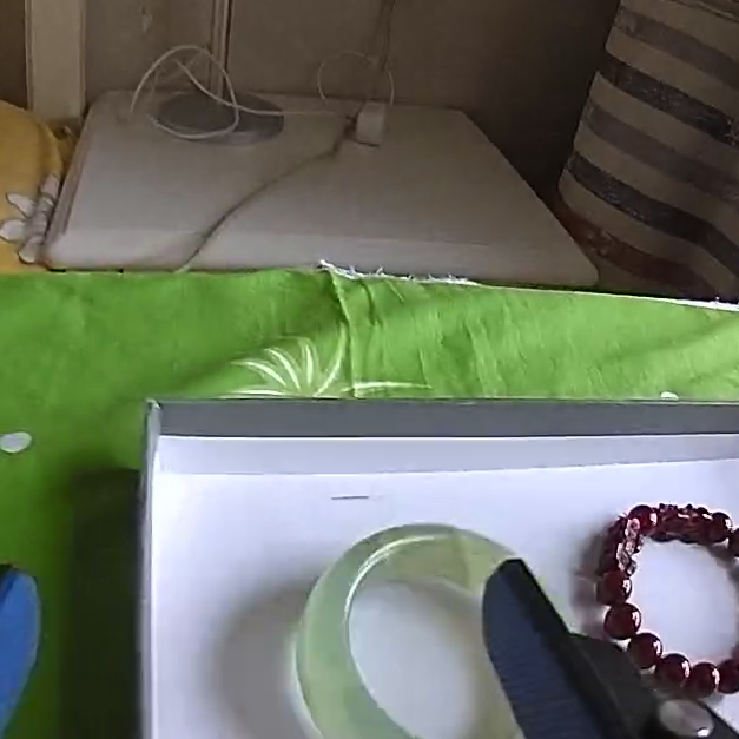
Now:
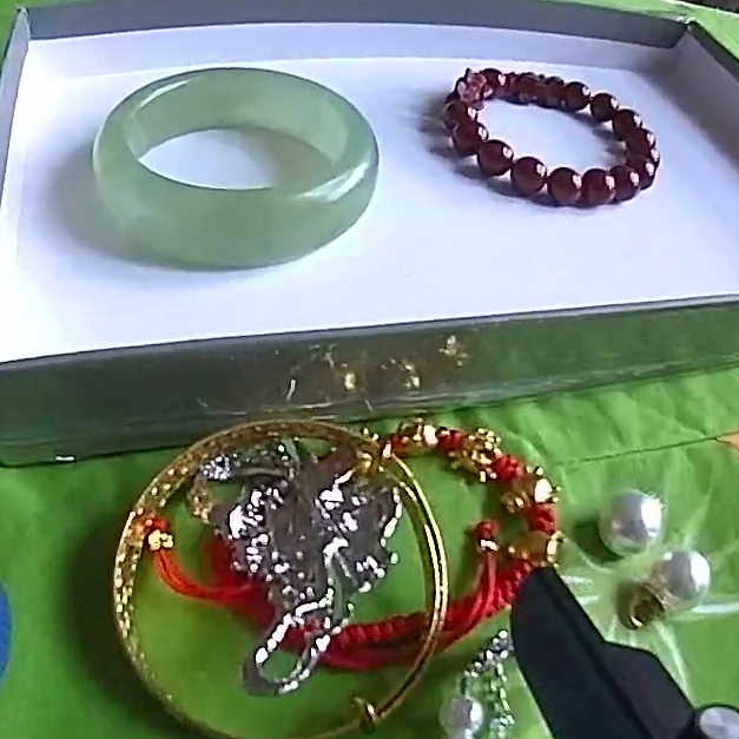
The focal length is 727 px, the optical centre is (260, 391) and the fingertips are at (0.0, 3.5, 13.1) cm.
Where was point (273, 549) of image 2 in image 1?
out of view
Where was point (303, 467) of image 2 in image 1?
out of view
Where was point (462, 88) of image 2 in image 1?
[618, 549]
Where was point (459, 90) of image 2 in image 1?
[615, 549]
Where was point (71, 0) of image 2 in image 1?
[213, 394]
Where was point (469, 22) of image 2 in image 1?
[624, 432]
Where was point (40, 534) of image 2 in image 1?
out of view
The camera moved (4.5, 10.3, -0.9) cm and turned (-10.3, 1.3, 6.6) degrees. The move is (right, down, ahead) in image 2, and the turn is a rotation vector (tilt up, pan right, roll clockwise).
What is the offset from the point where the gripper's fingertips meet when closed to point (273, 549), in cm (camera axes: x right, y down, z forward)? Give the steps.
In image 1: out of view, so can't triangulate
Estimated depth ≈ 12.6 cm
Right of the camera = (x - centre x) · depth / focal length = (273 - 260) · 12.6 / 727 = 0.2 cm
Down from the camera = (y - centre y) · depth / focal length = (549 - 391) · 12.6 / 727 = 2.7 cm
Offset = (right, down, depth) - fingertips = (0.2, 2.7, 12.6) - (0.0, 3.5, 13.1) = (0.2, -0.8, -0.5) cm
Between the fingers? yes
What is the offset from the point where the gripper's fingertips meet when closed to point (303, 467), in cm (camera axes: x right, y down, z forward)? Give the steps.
In image 1: out of view, so can't triangulate
Estimated depth ≈ 13.7 cm
Right of the camera = (x - centre x) · depth / focal length = (303 - 260) · 13.7 / 727 = 0.8 cm
Down from the camera = (y - centre y) · depth / focal length = (467 - 391) · 13.7 / 727 = 1.4 cm
Offset = (right, down, depth) - fingertips = (0.8, 1.4, 13.7) - (0.0, 3.5, 13.1) = (0.8, -2.1, 0.6) cm
Between the fingers? maybe
